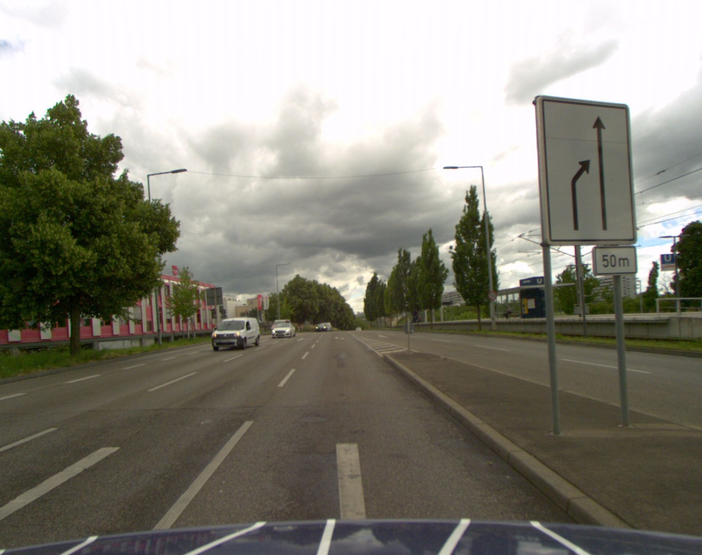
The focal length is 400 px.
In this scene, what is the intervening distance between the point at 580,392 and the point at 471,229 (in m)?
22.7

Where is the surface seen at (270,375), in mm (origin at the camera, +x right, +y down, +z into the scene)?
(-2377, 2888, 11344)

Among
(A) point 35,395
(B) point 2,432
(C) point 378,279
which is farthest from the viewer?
(C) point 378,279

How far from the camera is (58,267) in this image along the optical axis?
14314mm

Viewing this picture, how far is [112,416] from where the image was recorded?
6.72 metres

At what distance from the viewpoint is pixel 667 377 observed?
896 cm

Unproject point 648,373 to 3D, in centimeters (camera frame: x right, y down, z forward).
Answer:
(709, 233, 965)

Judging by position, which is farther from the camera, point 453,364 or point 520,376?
point 453,364

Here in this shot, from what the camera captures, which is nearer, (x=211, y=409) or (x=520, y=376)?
(x=211, y=409)

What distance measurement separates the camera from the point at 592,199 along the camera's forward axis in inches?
181

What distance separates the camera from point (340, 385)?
30.4 ft

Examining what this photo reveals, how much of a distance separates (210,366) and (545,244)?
41.0ft

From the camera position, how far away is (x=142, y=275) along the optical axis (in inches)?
729

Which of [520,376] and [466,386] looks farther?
[520,376]

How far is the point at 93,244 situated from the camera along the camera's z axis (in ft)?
56.8

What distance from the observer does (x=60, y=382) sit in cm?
1141

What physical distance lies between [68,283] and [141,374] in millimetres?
6325

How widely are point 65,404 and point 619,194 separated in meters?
10.3

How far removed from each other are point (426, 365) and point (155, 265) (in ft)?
45.7

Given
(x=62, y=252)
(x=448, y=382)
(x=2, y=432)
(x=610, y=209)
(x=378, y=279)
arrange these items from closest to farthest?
(x=610, y=209)
(x=2, y=432)
(x=448, y=382)
(x=62, y=252)
(x=378, y=279)

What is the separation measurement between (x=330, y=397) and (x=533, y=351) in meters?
10.7

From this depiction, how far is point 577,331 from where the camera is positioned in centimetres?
2692

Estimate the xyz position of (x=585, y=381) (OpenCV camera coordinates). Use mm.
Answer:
(5176, 2339, 8852)
